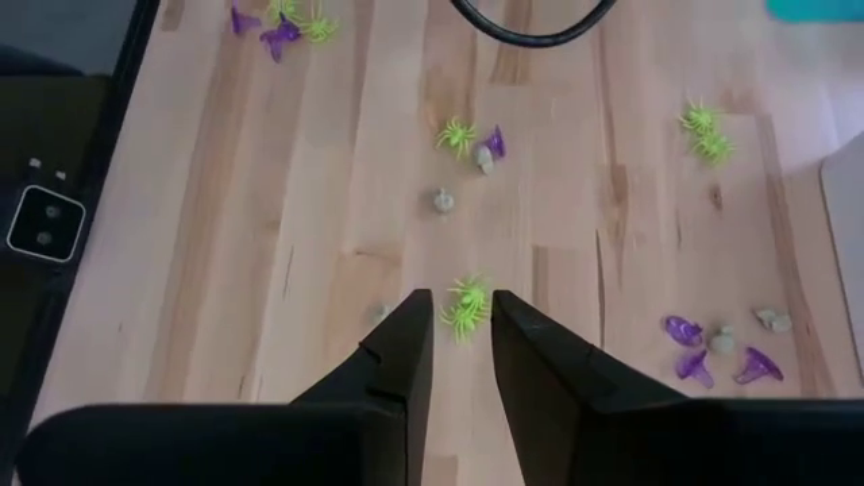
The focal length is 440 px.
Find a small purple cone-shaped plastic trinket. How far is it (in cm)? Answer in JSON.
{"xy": [760, 366], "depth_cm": 26.9}
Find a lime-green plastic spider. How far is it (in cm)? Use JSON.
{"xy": [456, 135], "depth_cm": 32.4}
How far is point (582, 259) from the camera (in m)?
0.29
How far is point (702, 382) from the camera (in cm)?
26.8
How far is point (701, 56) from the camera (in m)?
0.34
